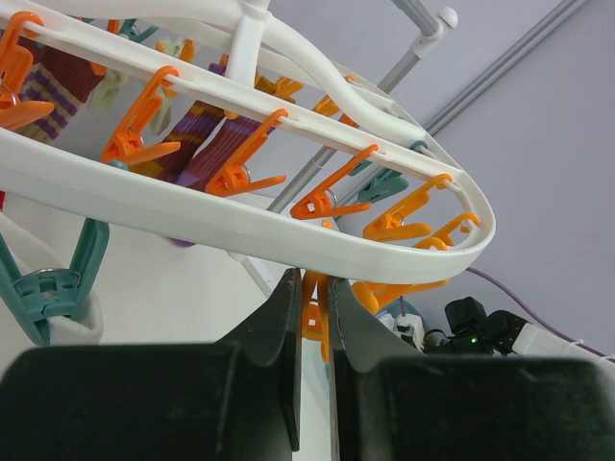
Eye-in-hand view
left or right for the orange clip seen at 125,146 left
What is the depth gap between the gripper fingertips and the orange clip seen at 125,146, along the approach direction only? around 2.7 inches
